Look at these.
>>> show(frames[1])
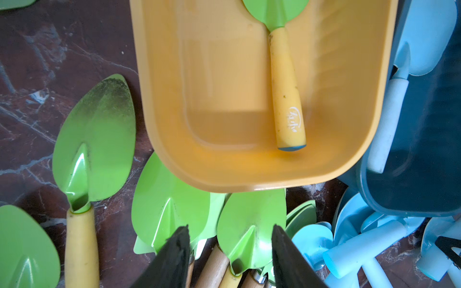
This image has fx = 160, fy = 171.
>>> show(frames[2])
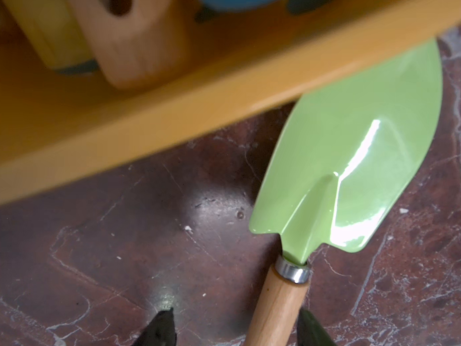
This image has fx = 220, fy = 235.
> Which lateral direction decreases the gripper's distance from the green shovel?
Right
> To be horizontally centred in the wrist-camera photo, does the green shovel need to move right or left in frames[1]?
Right
